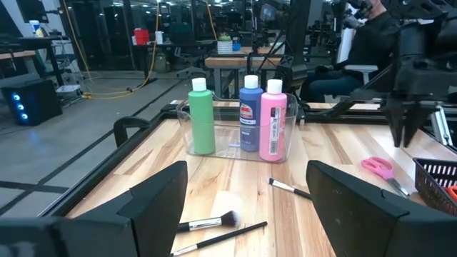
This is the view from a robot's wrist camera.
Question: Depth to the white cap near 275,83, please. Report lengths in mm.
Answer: 421 millimeters.

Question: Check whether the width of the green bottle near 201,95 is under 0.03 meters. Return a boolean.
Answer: False

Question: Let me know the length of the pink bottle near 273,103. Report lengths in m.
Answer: 0.167 meters.

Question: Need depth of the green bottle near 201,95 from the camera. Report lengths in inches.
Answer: 18.1 inches.

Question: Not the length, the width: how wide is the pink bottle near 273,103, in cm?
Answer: 4.6 centimeters.

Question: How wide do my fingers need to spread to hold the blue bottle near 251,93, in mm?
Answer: 38 millimeters.

